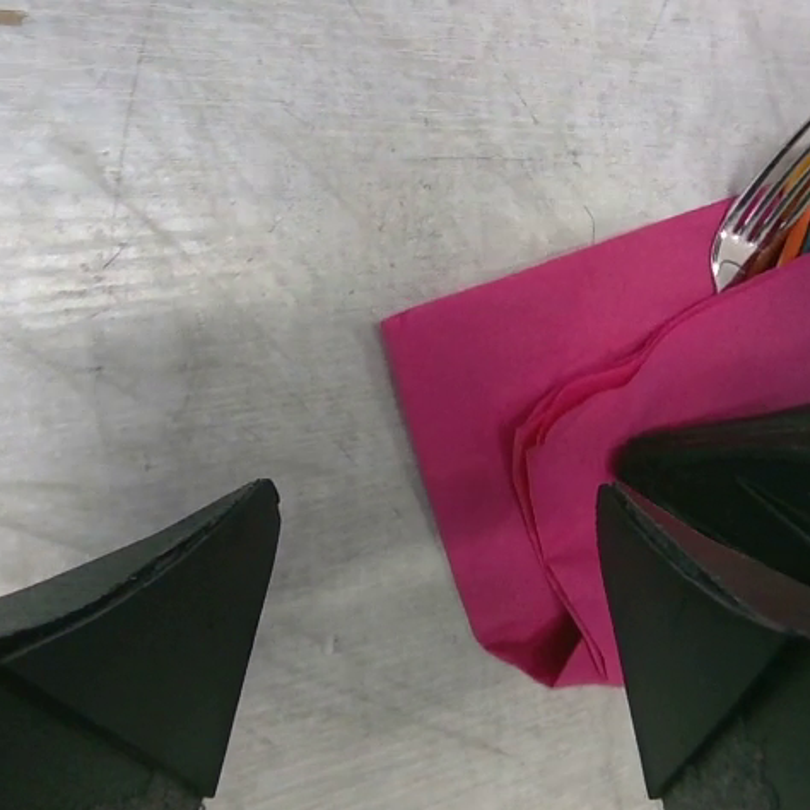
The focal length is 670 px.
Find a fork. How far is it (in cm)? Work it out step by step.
Location: (774, 200)
Edge pixels: (754, 180), (799, 214)
Apparent size = √((799 - 754)² + (214 - 180)²) = 56 px
Real size ≈ 1.9 cm
Depth = focal length · real size / apparent size = 670 · 1.9 / 56 = 22.7 cm
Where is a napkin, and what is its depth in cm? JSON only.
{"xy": [527, 371], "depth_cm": 20.2}
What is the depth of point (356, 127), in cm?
17.6
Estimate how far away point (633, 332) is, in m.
0.216
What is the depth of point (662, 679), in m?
0.102
